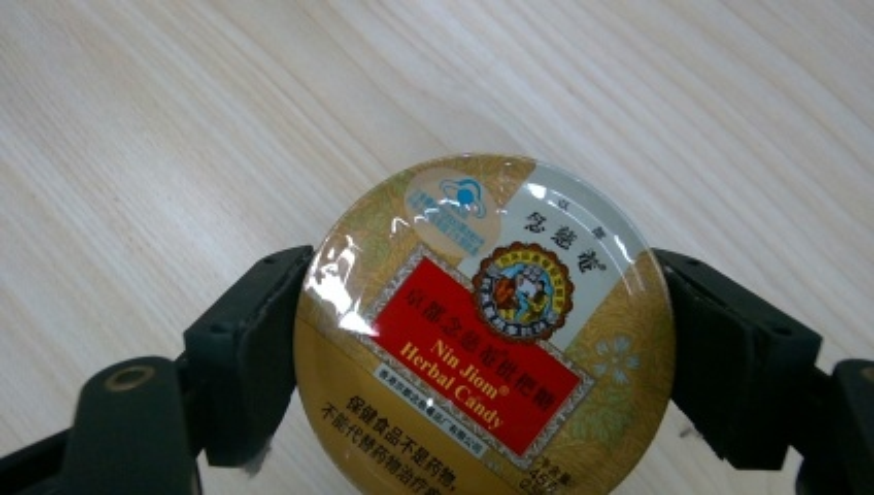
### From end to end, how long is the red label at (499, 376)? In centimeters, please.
3 cm

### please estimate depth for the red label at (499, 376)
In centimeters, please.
7 cm

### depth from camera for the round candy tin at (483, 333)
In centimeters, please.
7 cm

